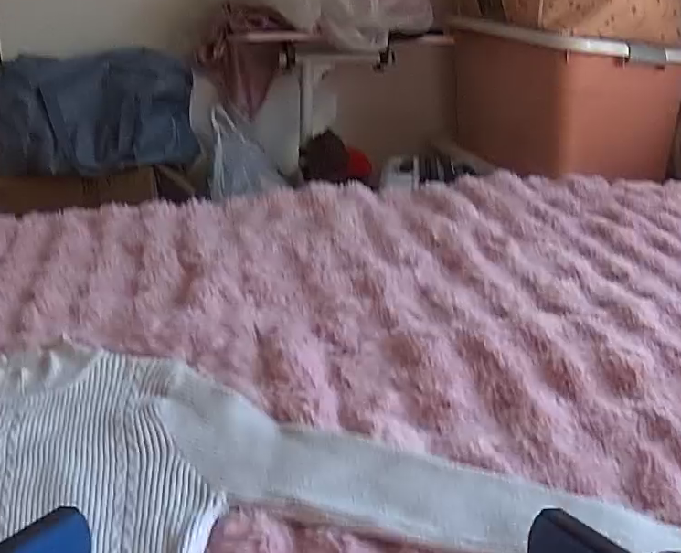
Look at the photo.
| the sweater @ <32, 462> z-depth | 48.8 centimetres. |
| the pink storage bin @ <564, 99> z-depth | 138.9 centimetres. |
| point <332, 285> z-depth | 77.4 centimetres. |
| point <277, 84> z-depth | 182.7 centimetres. |
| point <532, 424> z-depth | 55.3 centimetres. |
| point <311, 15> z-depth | 140.7 centimetres. |
